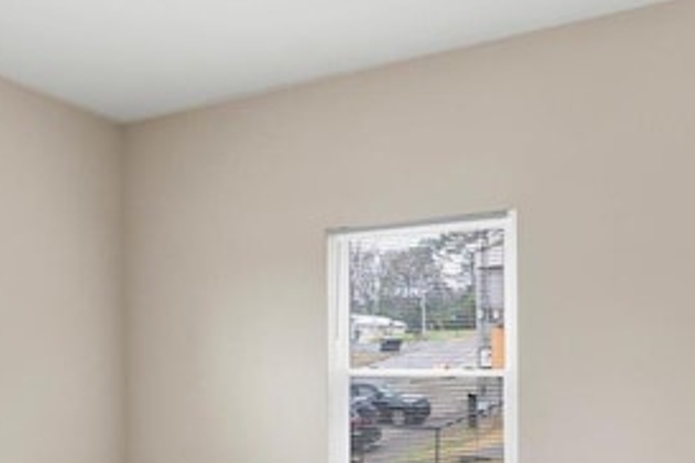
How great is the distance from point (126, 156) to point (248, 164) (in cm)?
95

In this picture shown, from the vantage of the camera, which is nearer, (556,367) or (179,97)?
(556,367)

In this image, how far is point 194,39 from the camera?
3.74m

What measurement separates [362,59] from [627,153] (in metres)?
1.34

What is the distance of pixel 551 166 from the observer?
3.85 m

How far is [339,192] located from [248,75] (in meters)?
0.81

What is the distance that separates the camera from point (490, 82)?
13.2ft

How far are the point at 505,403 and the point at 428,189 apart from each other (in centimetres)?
114

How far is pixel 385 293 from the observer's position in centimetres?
418

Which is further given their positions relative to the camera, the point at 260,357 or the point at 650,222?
the point at 260,357

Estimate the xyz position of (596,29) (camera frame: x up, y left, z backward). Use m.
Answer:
(0.87, -1.06, -3.86)

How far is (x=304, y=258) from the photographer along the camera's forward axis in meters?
4.31

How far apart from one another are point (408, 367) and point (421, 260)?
57 cm

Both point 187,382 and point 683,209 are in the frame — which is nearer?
point 683,209

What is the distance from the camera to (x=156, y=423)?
4.55 meters

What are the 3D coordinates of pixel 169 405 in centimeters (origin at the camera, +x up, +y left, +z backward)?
(-109, 112, -453)

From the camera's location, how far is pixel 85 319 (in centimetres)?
442

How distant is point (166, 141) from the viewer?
4.80m

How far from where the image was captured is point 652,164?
3.67 metres

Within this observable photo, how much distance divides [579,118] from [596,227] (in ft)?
1.67

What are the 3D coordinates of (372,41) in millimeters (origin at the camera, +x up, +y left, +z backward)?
(899, -85, -3951)
